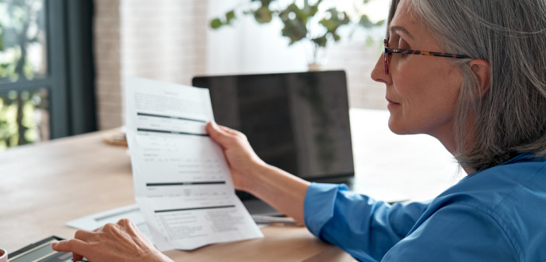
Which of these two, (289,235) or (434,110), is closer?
(434,110)

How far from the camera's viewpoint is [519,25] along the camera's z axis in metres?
0.86

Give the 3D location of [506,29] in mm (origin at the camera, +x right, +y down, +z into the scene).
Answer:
(336, -146, 861)

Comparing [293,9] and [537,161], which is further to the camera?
[293,9]

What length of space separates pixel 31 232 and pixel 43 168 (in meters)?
0.47

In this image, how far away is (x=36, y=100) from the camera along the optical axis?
3.35 m

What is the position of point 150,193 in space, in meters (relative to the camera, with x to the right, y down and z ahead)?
(-0.23, 0.12, 1.13)

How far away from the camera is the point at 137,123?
117 centimetres

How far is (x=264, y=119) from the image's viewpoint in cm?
152

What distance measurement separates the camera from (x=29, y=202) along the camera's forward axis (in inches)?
52.7

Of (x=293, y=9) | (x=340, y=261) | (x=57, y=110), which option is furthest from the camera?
(x=57, y=110)

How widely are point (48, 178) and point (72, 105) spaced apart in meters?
2.08

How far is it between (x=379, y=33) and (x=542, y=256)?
2.81 meters

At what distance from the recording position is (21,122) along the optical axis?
11.0 feet

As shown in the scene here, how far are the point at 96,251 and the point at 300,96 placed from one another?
75 cm

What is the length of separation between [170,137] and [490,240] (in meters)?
0.67

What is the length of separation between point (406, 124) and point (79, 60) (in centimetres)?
285

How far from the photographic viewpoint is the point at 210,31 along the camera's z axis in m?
3.86

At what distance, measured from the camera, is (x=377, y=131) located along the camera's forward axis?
226 centimetres

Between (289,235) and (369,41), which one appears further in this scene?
(369,41)

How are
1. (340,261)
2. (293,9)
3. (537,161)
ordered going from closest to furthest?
(537,161)
(340,261)
(293,9)

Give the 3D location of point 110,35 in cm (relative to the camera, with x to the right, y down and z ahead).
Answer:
(-94, -55, 346)

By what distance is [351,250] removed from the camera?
117 centimetres
